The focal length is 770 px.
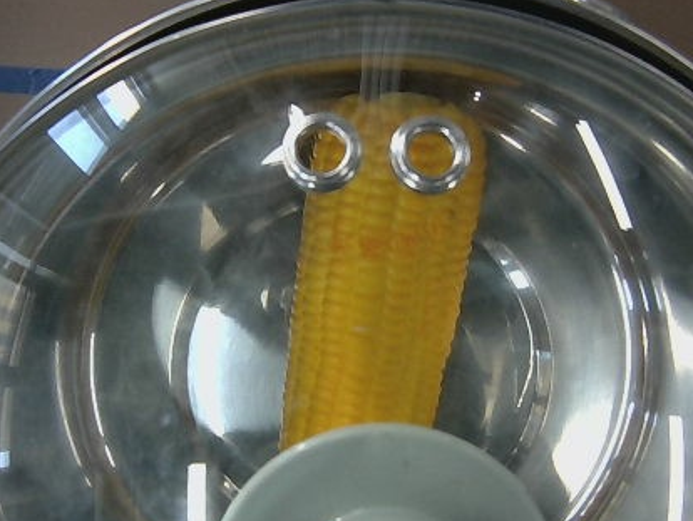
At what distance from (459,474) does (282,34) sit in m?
0.10

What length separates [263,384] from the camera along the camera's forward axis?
0.28m

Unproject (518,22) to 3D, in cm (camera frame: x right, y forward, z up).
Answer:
(3.7, 17.2, 5.2)

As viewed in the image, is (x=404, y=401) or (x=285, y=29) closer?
(x=285, y=29)

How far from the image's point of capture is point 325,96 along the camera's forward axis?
0.646ft

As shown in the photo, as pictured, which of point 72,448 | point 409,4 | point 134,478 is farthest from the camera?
point 134,478

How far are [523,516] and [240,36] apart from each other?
0.12 metres

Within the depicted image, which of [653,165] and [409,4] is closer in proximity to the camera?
[409,4]

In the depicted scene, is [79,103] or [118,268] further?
[118,268]

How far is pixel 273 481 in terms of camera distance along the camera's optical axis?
15.2 cm

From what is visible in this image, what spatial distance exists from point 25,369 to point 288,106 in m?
0.10

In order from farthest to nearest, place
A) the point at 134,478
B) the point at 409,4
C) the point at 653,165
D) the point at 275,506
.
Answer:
the point at 134,478
the point at 653,165
the point at 409,4
the point at 275,506

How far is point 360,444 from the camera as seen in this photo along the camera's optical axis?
15.5 centimetres

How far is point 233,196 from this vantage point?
0.759 feet

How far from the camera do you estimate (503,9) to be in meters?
0.17

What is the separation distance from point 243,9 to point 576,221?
12.5 centimetres

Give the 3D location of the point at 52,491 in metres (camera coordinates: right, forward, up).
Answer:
(-0.083, 0.215, -0.066)

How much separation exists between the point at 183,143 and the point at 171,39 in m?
0.03

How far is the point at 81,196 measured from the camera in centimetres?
18.4

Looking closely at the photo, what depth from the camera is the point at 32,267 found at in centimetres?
18.7

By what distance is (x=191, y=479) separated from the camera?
271 millimetres

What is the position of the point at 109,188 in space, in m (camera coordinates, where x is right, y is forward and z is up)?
(-0.058, 0.189, 0.018)

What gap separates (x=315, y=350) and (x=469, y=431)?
3.36 inches
